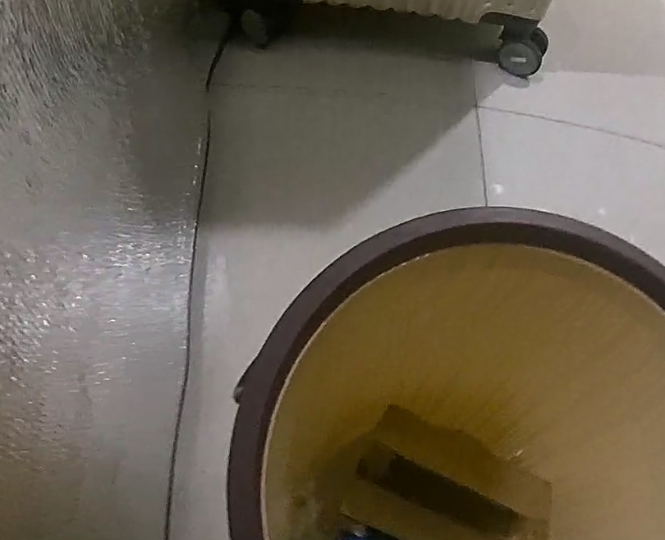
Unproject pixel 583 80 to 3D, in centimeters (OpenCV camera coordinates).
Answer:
(30.2, -25.5, 70.6)

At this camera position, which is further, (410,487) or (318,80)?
(318,80)

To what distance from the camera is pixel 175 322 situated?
0.462 metres

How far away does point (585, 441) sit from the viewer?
34.6 cm

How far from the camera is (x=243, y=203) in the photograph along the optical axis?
55.8 centimetres

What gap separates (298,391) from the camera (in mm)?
235

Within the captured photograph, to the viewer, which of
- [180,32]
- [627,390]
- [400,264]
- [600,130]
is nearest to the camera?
[400,264]

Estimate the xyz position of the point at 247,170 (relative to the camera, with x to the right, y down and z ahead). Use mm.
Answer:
(-80, -97, 577)

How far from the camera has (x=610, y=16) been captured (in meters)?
0.801

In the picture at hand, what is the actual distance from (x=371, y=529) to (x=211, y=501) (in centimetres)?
12.9

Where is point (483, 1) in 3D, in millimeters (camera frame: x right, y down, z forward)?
(156, -309, 626)

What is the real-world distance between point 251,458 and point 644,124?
2.248 feet

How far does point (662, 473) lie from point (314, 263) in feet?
1.097

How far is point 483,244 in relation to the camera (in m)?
0.254

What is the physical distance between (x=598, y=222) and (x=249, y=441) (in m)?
0.508

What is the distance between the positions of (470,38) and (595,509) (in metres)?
0.574

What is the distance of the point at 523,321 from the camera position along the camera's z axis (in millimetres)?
307

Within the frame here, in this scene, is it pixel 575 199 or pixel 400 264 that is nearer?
pixel 400 264

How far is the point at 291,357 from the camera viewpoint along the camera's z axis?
0.213 metres

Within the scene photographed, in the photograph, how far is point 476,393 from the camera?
386 mm

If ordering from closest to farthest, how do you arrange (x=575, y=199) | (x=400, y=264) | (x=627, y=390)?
(x=400, y=264) → (x=627, y=390) → (x=575, y=199)

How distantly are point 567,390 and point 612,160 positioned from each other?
0.404 m

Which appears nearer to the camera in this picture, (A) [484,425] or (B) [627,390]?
(B) [627,390]
